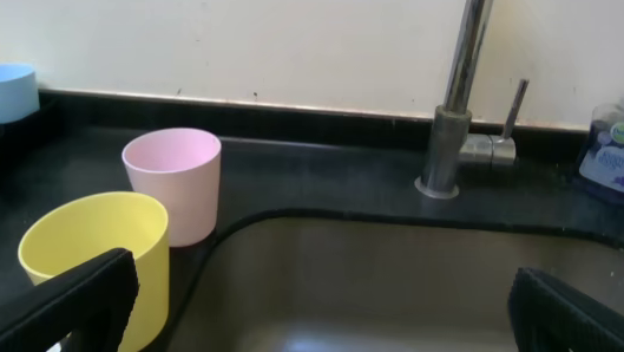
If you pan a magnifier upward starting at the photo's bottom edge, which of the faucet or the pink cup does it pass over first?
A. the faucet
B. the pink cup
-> B
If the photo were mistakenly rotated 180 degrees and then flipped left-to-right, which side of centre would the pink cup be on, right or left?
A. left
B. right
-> A
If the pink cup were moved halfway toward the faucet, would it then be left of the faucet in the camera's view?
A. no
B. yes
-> B
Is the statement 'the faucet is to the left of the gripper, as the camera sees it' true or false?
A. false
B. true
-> A
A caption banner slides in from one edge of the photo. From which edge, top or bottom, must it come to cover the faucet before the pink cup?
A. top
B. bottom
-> A
